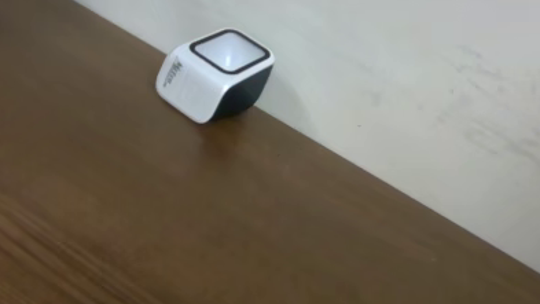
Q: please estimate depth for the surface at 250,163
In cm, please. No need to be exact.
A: approximately 52 centimeters
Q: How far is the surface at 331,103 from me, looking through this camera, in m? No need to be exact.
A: approximately 0.62 meters
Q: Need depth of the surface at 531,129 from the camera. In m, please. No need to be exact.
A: approximately 0.53 meters
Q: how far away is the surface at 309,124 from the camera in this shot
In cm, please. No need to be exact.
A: approximately 65 centimeters
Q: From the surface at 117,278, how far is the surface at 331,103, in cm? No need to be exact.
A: approximately 40 centimeters
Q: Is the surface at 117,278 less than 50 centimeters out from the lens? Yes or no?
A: yes
